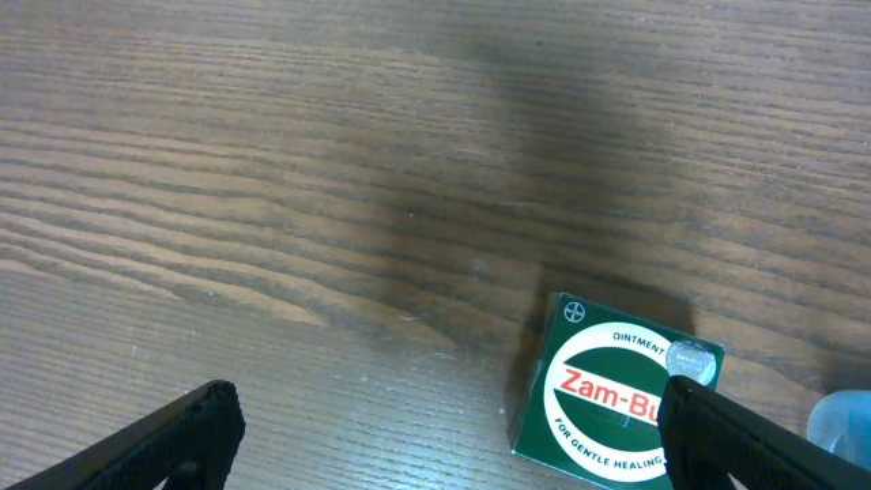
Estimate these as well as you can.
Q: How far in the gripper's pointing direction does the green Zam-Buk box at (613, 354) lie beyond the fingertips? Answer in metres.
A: About 0.058 m along the axis.
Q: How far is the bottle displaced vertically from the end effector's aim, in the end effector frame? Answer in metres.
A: A correction of 0.064 m down.
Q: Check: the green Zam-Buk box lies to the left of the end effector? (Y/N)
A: N
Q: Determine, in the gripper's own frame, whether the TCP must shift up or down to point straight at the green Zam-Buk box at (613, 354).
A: You'd move down.
